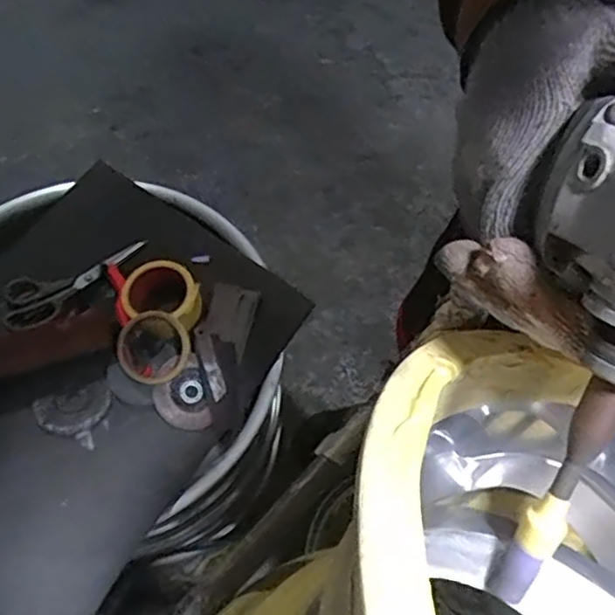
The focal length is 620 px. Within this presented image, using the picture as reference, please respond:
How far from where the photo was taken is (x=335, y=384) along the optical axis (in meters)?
1.15

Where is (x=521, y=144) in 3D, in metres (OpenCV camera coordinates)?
(0.084, -0.064, 0.243)

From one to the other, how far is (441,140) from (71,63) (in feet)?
2.60

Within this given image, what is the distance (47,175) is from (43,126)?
106 mm

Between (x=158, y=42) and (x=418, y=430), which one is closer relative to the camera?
(x=418, y=430)

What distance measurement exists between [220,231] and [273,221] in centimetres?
42.8

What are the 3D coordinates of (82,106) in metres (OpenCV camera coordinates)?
(-0.467, -0.418, 1.284)

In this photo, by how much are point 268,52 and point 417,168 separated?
0.45m

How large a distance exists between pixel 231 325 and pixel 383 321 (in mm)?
513

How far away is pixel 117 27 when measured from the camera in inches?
51.53

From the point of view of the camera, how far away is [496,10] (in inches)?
11.13

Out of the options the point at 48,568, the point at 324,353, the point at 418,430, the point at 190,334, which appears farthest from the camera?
the point at 324,353

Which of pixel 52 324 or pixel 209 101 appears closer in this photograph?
pixel 52 324

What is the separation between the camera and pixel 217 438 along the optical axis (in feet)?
2.42

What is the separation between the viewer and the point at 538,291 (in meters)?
0.23

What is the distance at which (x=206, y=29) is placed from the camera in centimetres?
142.0

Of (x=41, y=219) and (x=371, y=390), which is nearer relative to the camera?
(x=41, y=219)

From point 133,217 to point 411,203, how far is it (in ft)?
2.22

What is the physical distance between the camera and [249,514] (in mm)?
1041

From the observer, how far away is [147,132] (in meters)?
1.27

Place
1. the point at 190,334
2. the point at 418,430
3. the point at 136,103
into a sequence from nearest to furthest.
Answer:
1. the point at 418,430
2. the point at 190,334
3. the point at 136,103

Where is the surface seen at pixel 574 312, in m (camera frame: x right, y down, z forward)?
(0.100, 0.002, 0.232)

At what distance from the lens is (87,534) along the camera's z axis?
0.69 meters
